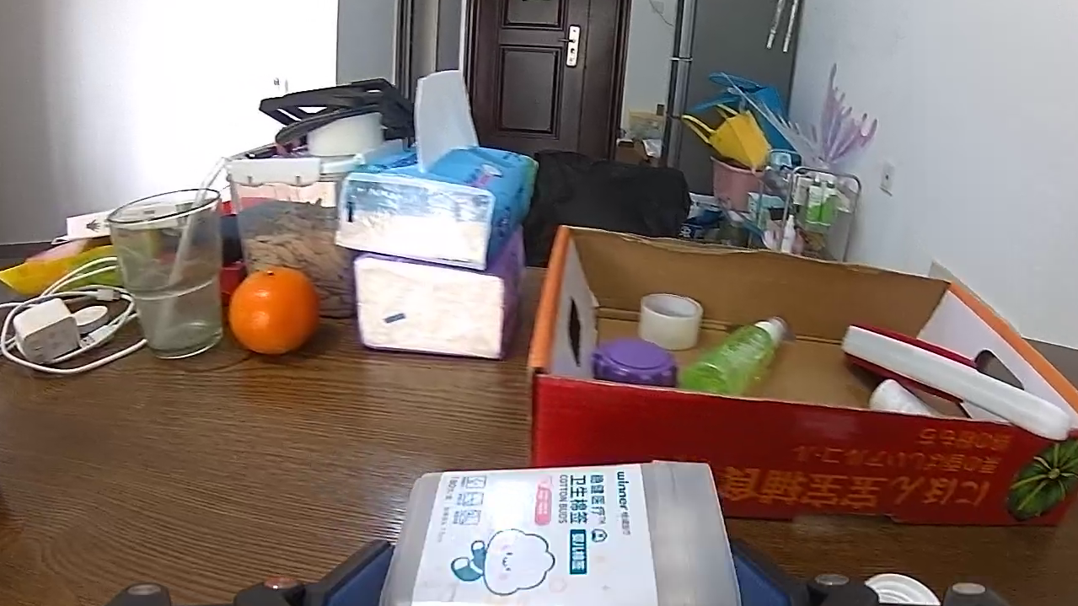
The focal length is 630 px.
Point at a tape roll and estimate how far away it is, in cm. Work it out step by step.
Location: (672, 318)
Edges: (640, 316), (700, 328)
Size in pixels = sqrt((700 - 640)^2 + (328 - 316)^2) = 61 px
Real size ≈ 4.3 cm
Depth = focal length * real size / size in pixels = 630 * 4.3 / 61 = 44.4 cm
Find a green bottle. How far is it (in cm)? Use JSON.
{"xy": [728, 371], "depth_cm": 36.5}
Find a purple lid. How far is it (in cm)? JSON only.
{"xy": [620, 360], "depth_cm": 38.8}
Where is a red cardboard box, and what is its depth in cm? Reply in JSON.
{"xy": [798, 447], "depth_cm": 26.7}
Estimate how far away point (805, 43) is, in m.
2.362
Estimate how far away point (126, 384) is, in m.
0.356
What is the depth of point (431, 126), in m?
0.365
